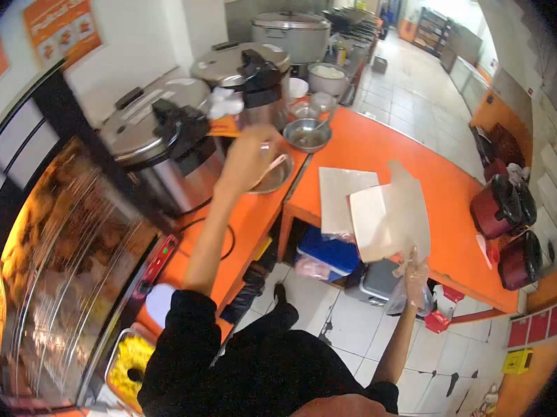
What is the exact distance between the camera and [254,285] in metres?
1.289

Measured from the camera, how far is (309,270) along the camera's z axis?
1.005 m

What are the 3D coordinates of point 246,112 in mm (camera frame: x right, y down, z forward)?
(-120, -367, 754)

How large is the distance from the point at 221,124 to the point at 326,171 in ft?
1.465

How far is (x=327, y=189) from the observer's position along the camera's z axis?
757 mm

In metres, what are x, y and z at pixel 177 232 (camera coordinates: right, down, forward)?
(-0.334, 0.080, 0.649)

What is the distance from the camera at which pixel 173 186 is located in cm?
60.4

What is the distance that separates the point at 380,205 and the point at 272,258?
0.989m

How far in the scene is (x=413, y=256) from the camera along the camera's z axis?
413mm

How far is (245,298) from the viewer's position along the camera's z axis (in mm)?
1239

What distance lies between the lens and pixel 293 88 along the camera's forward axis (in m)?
0.915

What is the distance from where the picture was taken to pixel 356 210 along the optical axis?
50.6 cm

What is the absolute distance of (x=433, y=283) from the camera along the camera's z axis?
1153 mm

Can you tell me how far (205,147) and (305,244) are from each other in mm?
712

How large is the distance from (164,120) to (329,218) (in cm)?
58.7

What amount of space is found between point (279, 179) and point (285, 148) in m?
0.129

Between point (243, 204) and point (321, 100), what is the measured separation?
651mm

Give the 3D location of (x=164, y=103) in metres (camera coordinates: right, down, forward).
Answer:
(-0.266, -0.249, 0.407)
